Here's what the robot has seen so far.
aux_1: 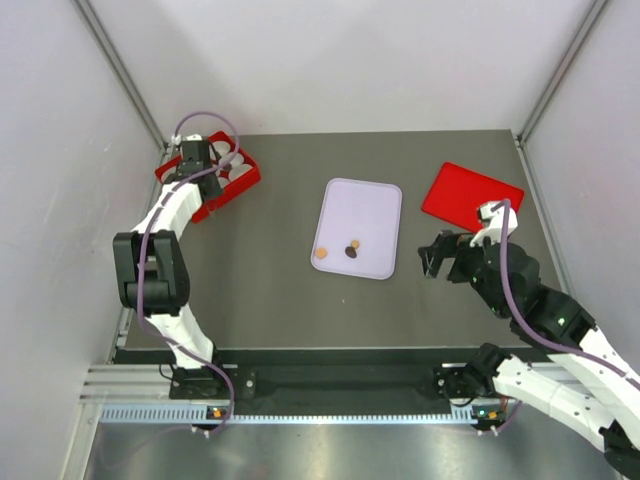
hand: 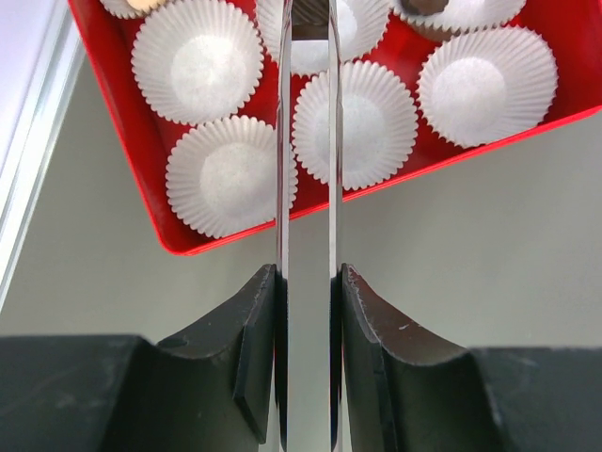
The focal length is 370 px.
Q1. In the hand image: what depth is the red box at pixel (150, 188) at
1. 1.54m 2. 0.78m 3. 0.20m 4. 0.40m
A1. 3

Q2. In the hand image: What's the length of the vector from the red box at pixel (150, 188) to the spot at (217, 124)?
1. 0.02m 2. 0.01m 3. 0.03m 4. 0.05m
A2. 4

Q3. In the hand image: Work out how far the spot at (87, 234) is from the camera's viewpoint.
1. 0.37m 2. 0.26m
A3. 2

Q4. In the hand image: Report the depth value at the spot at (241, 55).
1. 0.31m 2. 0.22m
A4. 2

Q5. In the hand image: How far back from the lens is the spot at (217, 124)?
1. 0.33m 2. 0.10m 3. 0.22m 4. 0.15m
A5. 3

